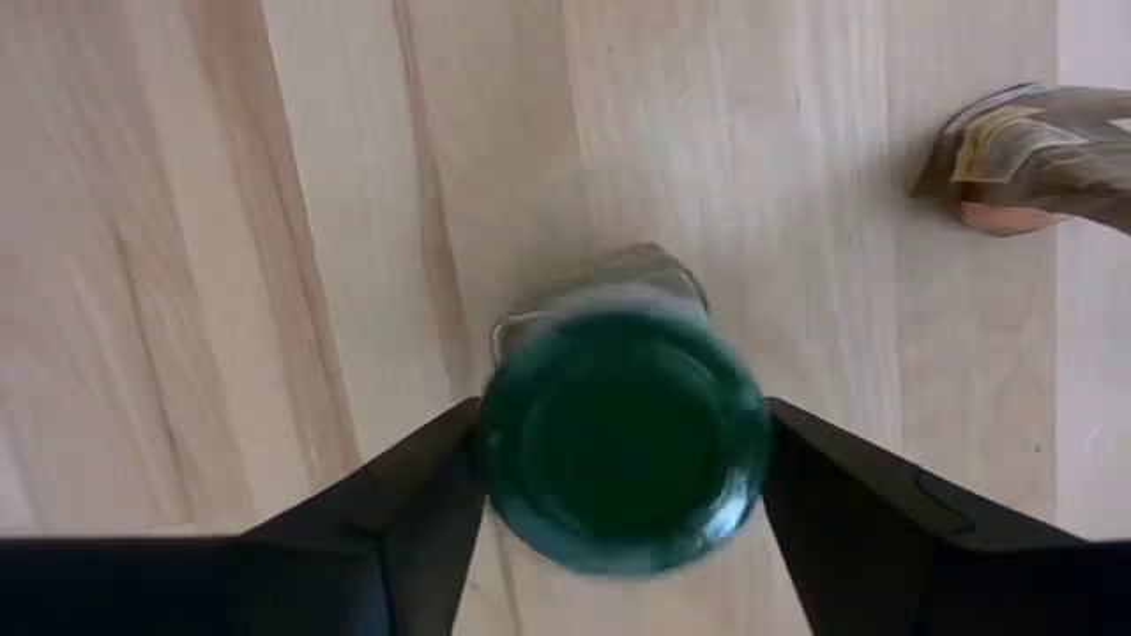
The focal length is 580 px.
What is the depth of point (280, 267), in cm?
19.5
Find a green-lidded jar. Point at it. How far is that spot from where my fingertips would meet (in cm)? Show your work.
Where the fingertips would meet: pixel (623, 417), depth ≈ 10.9 cm
Green-lidded jar: pixel (621, 439), depth ≈ 8.8 cm
Ahead = object depth − fingertip depth = 8.8 − 10.9 = -2.1 cm
Right of the fingertips ≈ -0.2 cm
Down from the fingertips ≈ 0.0 cm
Straight-line distance = √(ahead² + right² + down²) = √((-2.1)² + (-0.2)² + 0.0²) = 2.1 cm
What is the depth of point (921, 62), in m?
0.167
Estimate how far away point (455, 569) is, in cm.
8.2
